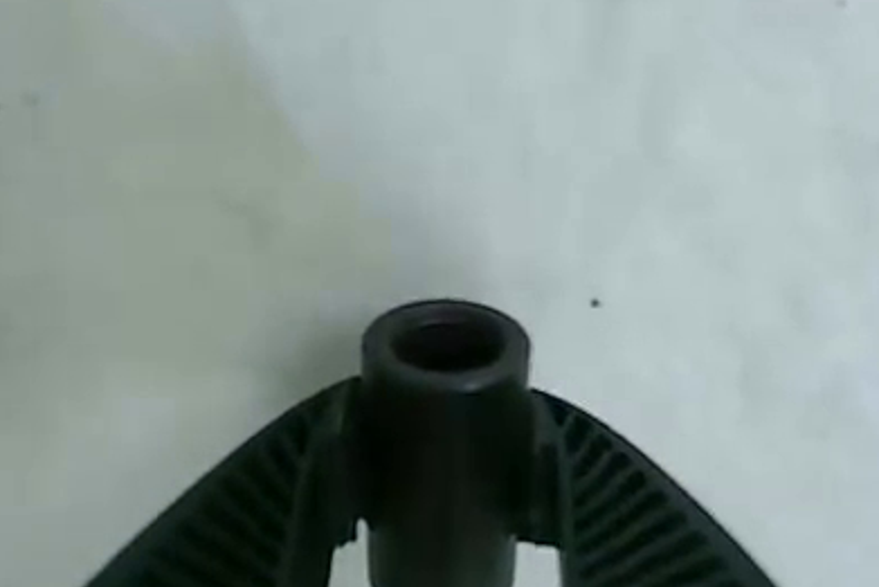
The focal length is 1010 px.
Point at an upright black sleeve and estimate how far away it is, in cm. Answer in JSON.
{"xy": [446, 471], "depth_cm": 12.0}
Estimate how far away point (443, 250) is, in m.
0.142
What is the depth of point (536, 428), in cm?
12.5
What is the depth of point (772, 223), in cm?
14.3
